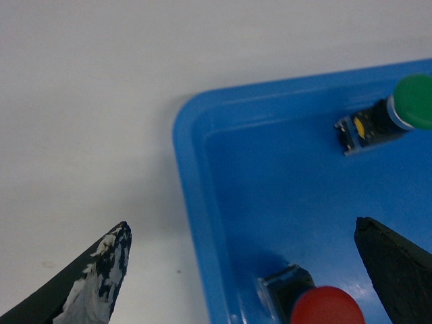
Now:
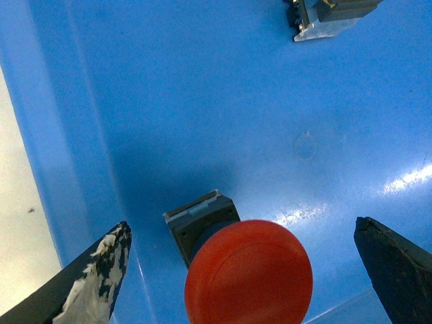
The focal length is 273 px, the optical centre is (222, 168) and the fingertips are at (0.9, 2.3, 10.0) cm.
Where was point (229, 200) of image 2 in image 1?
[306, 271]
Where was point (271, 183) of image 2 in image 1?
[334, 259]
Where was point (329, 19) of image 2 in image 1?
[367, 144]
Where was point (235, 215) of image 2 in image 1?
[312, 282]
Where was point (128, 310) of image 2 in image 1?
out of view
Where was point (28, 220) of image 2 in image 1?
[176, 278]
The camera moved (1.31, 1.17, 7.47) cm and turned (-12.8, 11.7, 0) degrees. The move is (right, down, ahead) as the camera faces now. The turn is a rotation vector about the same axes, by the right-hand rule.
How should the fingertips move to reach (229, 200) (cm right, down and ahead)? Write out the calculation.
In image 1: (306, 271)
Lens distortion: small
Without the rotation = (306, 271) rotated by (12.8, -11.7, 0) degrees = (245, 203)
Disparity in x = 245 - 229 = 16 px
Pixels from centre = 245 - 222 = 23 px
Depth = (focal length * move right - pixels from centre * move ahead) / disparity = (273 * 1.31 - 23 * 7.47) / 16 = (357.63 - 171.81) / 16 = 185.82 / 16 = 11.6 cm
Right of the camera = (x - centre x) * depth / focal length = (229 - 222) * 11.6 / 273 = 0.3 cm
Down from the camera = (y - centre y) * depth / focal length = (200 - 168) * 11.6 / 273 = 1.4 cm
Offset = (right, down, depth) - fingertips = (0.3, 1.4, 11.6) - (0.9, 2.3, 10.0) = (-0.6, -0.9, 1.6) cm
Is that point where the fingertips would close? no
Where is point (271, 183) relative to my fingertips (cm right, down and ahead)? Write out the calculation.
In image 1: (334, 259)
Lens distortion: small
Without the rotation = (334, 259) rotated by (12.8, -11.7, 0) degrees = (269, 192)
Disparity in y = 192 - 183 = 9 px, too small to triangulate
Depth: about 15.2 cm
Right of the camera = (x - centre x) * depth / focal length = (271 - 222) * 15.2 / 273 = 2.7 cm
Down from the camera = (y - centre y) * depth / focal length = (183 - 168) * 15.2 / 273 = 0.8 cm
Offset = (right, down, depth) - fingertips = (2.7, 0.8, 15.2) - (0.9, 2.3, 10.0) = (1.8, -1.5, 5.2) cm
Is that point where the fingertips would close? no
